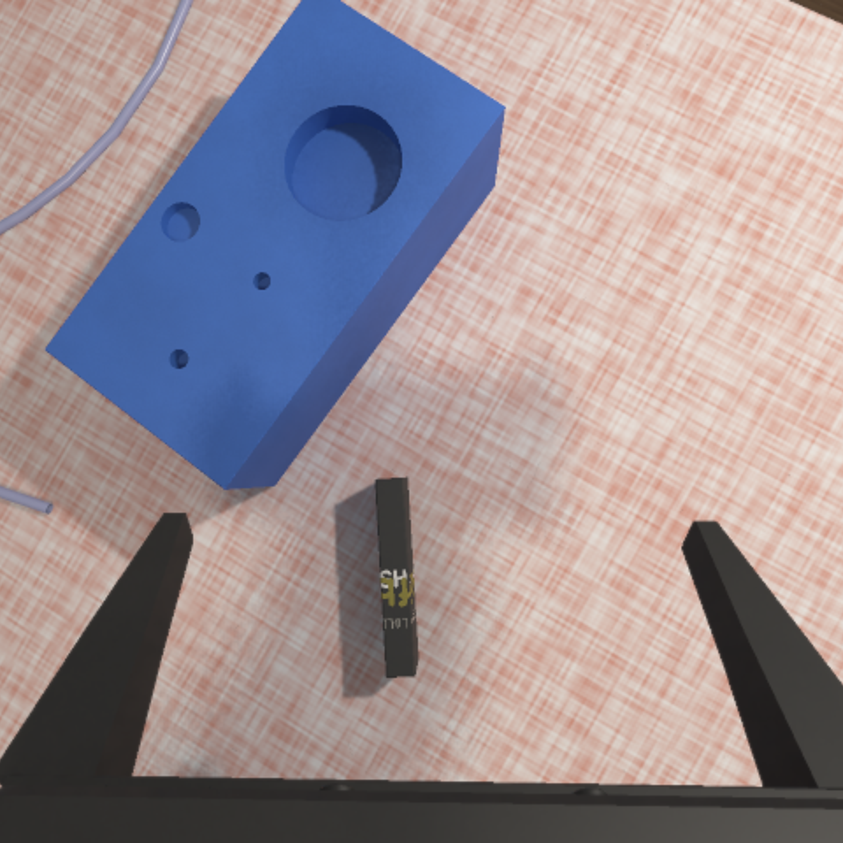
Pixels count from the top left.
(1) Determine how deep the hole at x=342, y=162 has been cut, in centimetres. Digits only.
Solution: 1.5
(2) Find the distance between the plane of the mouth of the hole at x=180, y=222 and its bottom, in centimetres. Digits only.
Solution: 0.7
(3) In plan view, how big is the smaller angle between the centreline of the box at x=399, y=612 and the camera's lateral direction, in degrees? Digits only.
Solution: 86
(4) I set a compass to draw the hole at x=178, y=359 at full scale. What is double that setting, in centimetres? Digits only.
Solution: 0.8
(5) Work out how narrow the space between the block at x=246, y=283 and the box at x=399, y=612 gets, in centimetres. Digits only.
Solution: 4.3
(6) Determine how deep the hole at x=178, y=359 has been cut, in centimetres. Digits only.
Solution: 0.9
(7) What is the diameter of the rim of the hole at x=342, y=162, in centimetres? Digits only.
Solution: 5.0
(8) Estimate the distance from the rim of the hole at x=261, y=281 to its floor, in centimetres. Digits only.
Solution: 0.8
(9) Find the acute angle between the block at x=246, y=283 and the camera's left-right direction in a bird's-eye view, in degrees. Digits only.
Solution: 54
